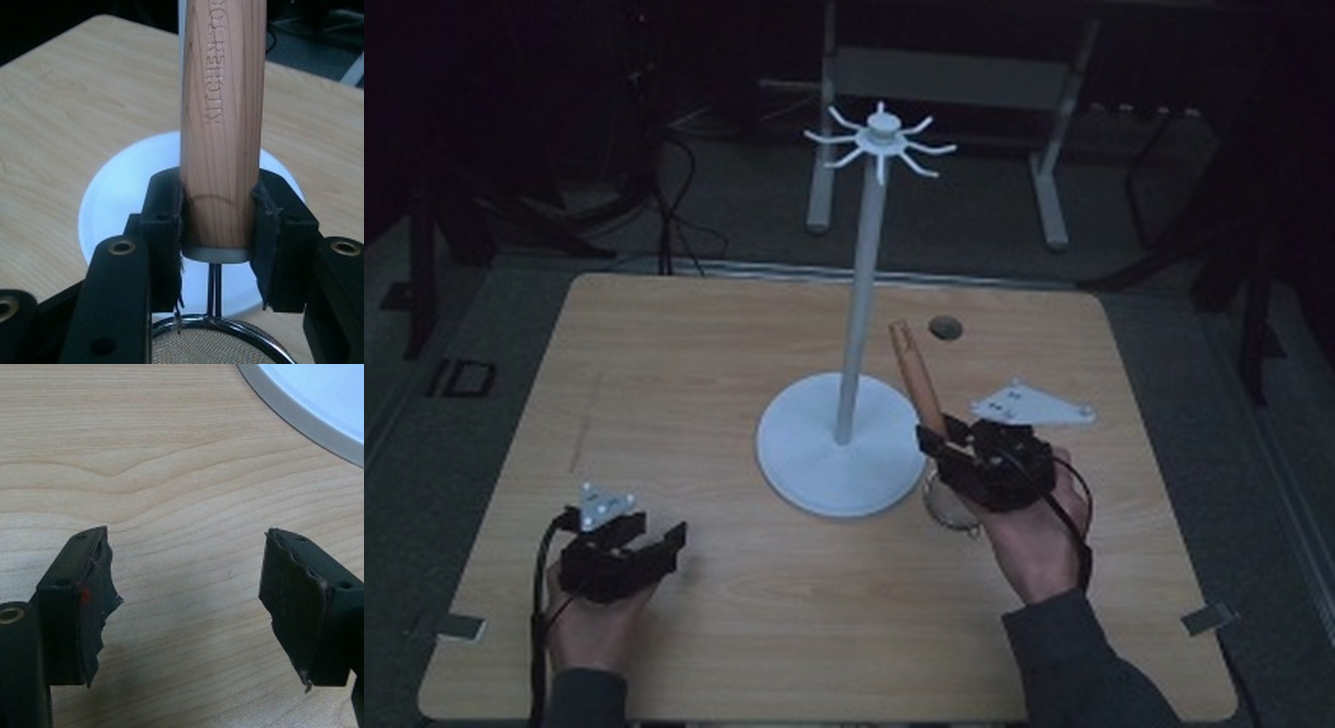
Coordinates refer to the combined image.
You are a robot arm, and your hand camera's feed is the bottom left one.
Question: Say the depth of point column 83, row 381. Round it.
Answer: Looks like 7 inches.

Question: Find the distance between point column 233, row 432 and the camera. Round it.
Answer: 7 inches or so.

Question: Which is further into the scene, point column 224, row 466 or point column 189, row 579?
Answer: Looks like point column 224, row 466.

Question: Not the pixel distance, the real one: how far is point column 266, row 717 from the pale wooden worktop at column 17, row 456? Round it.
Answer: They're about 6 inches apart.

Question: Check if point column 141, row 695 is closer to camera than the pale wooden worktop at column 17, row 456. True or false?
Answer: True.

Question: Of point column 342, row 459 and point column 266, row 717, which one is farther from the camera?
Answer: Point column 342, row 459 sits farther back.

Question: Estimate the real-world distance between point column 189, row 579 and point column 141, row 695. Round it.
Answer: They're about 2 inches apart.

